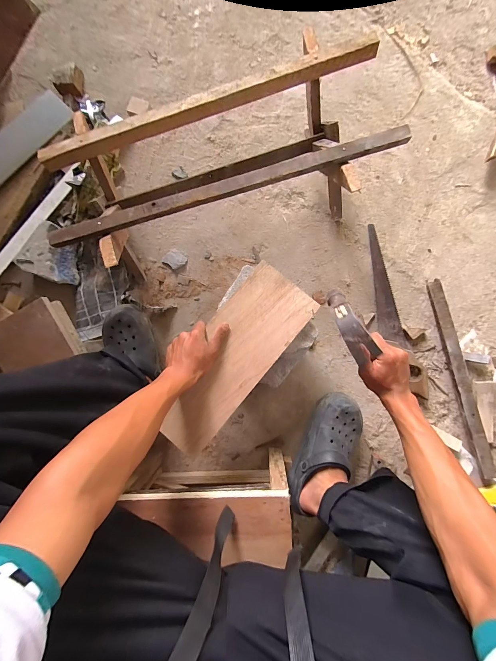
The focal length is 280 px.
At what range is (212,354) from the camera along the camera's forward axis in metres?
0.518

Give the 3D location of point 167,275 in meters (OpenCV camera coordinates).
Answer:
(-0.208, -0.143, 0.712)

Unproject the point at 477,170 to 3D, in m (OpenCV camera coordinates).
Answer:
(0.573, -0.401, 0.685)

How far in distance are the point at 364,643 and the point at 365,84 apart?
107.8cm

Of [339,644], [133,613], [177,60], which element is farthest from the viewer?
[177,60]

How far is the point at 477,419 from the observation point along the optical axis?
24.01 inches

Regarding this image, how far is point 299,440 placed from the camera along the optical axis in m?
0.678

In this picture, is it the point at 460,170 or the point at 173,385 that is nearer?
the point at 173,385

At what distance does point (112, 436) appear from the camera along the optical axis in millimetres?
302

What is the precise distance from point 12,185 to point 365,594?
1.101m

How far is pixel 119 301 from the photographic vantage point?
703mm

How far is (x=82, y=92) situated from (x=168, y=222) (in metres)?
0.461

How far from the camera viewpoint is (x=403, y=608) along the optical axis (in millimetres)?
338

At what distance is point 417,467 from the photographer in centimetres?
38.5

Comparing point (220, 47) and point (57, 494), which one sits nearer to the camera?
point (57, 494)

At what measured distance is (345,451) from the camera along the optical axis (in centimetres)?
59.2

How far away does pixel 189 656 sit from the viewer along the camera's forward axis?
0.882 feet

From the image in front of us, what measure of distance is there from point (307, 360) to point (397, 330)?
22.3 centimetres

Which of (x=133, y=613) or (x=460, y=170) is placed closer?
(x=133, y=613)

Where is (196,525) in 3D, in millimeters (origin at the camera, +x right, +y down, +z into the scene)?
(-86, 323, 461)

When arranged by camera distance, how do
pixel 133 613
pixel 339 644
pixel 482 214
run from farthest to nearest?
pixel 482 214
pixel 339 644
pixel 133 613

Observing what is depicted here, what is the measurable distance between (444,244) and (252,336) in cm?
54.2

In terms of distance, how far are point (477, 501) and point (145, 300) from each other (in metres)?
0.716
